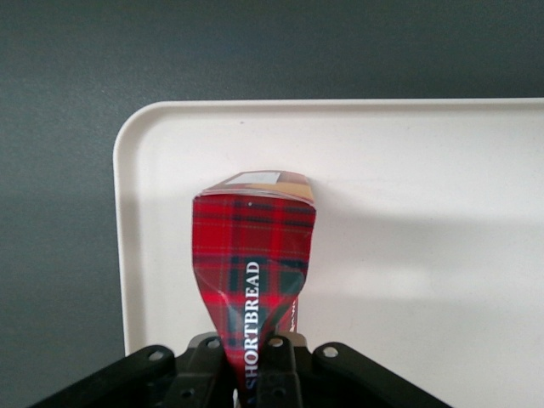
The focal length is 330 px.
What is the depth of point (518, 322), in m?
0.220
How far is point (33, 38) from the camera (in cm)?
20.2
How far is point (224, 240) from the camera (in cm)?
10.8
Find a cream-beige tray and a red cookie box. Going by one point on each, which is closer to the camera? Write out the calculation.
Cream-beige tray: at (408, 170), depth ≈ 21.0 cm
Red cookie box: at (253, 255), depth ≈ 10.8 cm
Comparison: 10.8 < 21.0
Closer: red cookie box
